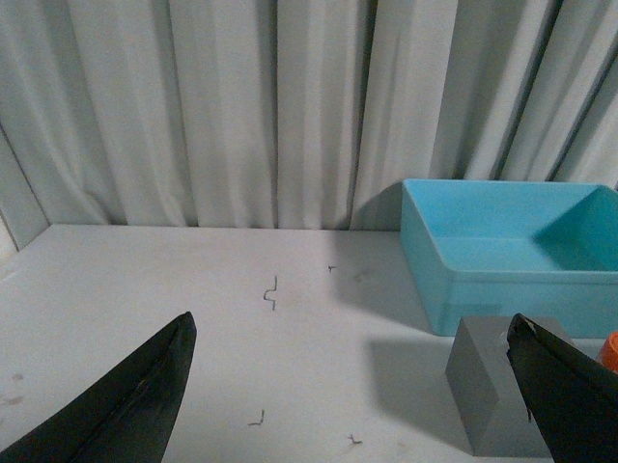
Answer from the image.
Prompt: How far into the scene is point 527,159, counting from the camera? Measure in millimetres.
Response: 575

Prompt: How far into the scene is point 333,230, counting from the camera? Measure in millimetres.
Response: 659

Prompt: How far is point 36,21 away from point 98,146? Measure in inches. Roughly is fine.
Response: 7

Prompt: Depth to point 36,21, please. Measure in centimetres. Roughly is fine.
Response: 49

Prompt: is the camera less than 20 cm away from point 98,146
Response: No.

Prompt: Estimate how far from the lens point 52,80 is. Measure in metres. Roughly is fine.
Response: 0.53

